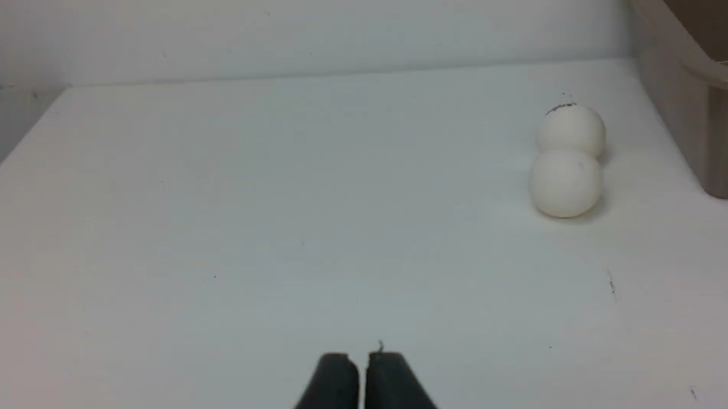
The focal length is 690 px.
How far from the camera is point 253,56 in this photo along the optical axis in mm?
573

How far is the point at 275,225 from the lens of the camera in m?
0.414

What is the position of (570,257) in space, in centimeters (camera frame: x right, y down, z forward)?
(11.1, 2.9, 37.5)

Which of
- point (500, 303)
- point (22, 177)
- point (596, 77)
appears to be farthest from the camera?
point (596, 77)

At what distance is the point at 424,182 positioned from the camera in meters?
0.441

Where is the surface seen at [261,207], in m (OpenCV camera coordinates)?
(-0.064, 0.002, 0.430)

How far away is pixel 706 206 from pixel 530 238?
0.338 ft

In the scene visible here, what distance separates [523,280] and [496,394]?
0.252 ft

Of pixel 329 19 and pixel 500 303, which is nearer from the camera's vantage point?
pixel 500 303

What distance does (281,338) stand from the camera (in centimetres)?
34.0

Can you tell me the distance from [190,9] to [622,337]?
15.91 inches

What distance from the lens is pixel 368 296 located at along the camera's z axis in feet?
1.179

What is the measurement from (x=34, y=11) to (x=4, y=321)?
30.0 centimetres

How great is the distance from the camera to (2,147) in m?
0.637

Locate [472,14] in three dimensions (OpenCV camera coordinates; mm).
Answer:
(84, -146, 545)

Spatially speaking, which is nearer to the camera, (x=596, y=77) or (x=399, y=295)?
(x=399, y=295)

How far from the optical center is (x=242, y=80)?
57.5cm

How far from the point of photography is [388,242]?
0.394m

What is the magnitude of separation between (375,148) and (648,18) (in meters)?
0.182

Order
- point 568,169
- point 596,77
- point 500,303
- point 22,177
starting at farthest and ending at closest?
point 596,77, point 22,177, point 568,169, point 500,303

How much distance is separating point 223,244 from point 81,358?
0.102 metres

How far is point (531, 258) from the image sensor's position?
0.376 m

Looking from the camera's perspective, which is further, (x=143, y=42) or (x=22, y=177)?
(x=143, y=42)
